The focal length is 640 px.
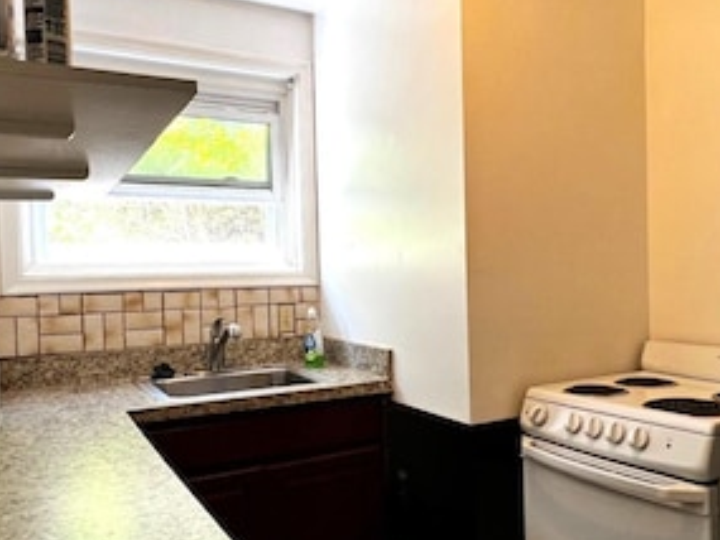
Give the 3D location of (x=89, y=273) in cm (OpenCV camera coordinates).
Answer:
(-105, 2, 256)

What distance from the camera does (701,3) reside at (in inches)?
83.5

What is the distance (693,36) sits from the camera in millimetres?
2144

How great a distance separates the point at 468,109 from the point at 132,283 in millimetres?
1491

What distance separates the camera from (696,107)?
84.1 inches

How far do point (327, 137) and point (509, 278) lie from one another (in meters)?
1.18

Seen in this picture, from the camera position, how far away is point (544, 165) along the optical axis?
2.12 meters

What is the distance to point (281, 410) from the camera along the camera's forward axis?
7.14ft

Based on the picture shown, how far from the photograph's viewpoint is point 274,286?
2843 mm

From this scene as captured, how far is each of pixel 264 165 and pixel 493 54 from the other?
1325mm

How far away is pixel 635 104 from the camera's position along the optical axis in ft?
7.58

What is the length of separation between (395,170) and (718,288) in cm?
118

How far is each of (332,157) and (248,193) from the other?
439mm

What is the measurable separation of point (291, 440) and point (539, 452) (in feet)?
2.76

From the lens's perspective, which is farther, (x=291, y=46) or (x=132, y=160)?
(x=291, y=46)

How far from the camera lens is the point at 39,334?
243cm

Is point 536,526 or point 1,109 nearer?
point 1,109

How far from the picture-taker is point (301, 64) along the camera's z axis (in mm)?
2928

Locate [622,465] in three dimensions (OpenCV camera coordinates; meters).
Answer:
(0.67, 0.50, 1.57)

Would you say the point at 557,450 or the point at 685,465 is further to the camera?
the point at 557,450

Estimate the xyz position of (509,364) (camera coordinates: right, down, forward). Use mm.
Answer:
(491, 312, 2033)

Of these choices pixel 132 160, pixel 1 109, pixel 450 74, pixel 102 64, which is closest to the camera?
pixel 1 109

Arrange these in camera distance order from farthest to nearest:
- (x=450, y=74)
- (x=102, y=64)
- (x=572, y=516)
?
(x=102, y=64) → (x=450, y=74) → (x=572, y=516)
